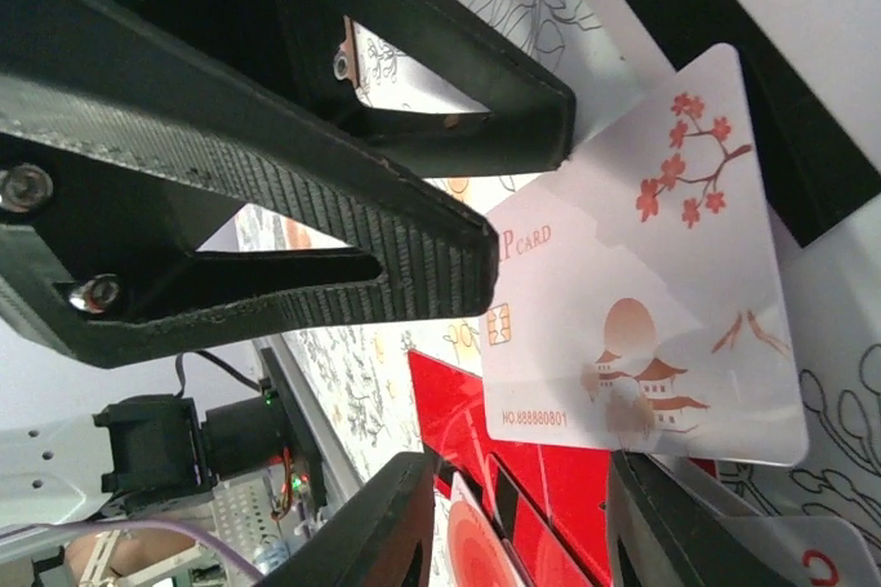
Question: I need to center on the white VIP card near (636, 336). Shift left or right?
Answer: right

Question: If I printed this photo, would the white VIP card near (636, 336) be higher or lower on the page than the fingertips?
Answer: higher

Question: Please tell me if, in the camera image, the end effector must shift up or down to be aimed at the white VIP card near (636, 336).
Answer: up

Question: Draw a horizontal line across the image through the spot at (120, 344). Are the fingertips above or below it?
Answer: below

